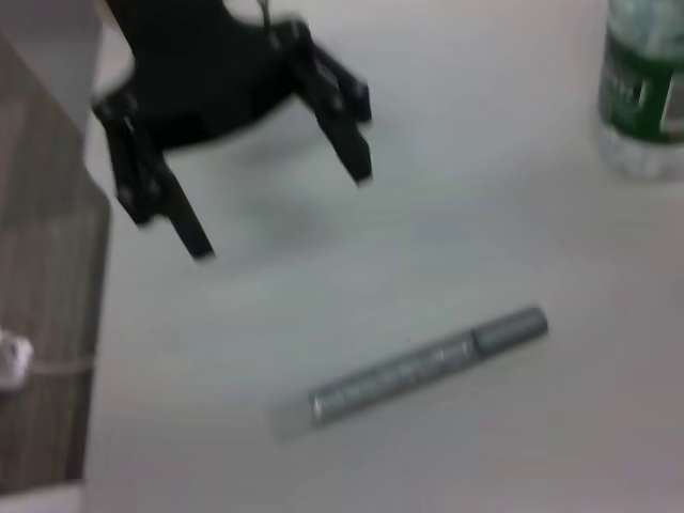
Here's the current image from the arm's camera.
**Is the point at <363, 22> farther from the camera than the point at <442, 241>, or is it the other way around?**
The point at <363, 22>

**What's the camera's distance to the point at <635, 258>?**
31.0 cm

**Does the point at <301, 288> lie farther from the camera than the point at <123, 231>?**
No

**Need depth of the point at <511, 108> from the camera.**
38.5 cm

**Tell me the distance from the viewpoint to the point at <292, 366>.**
31.3 cm

